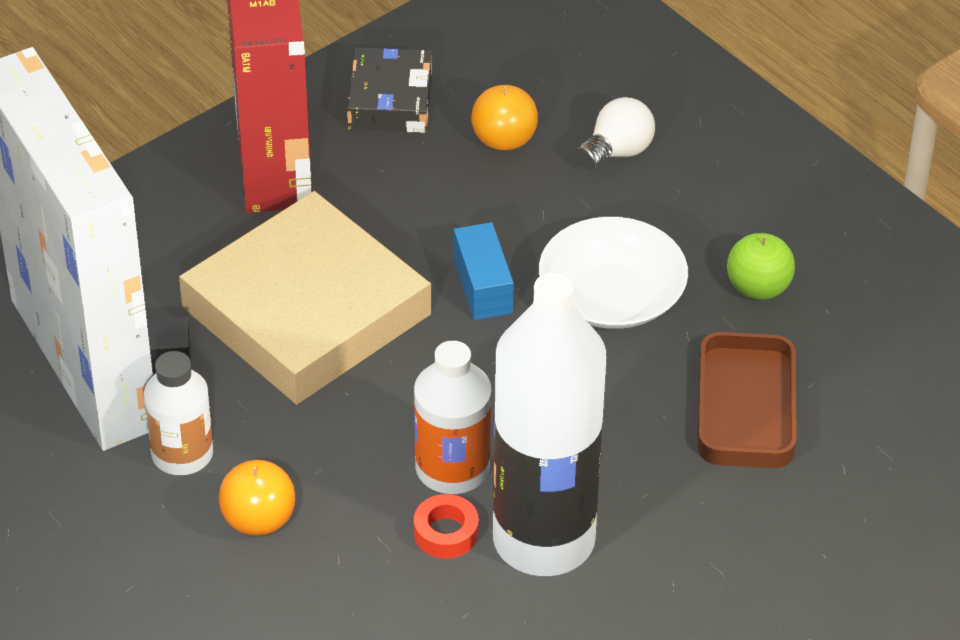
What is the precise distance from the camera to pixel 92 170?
2.38 metres

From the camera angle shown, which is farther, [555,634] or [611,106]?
[611,106]

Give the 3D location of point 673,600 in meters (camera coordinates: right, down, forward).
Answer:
(0.163, 0.236, 2.453)

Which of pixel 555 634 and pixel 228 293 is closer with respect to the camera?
pixel 555 634

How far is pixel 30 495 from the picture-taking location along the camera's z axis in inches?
99.39

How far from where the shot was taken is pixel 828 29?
422.9 centimetres

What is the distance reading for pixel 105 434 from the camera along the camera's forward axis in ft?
8.35

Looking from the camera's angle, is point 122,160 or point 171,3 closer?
point 122,160

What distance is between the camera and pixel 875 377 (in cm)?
262.4

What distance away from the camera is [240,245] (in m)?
2.67

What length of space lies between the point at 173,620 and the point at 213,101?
1776mm

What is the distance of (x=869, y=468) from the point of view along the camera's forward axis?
2552 mm

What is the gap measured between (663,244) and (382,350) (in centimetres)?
28.0

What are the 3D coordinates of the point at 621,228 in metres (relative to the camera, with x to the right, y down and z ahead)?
(0.131, -0.085, 2.709)

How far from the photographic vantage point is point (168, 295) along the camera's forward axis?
268.5 cm

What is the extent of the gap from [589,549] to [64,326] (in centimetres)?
49.0

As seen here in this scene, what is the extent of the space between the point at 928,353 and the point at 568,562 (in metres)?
0.42

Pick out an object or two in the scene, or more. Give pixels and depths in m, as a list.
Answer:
- box [270, 102]: 2.656 m
- bottle [178, 416]: 2.483 m
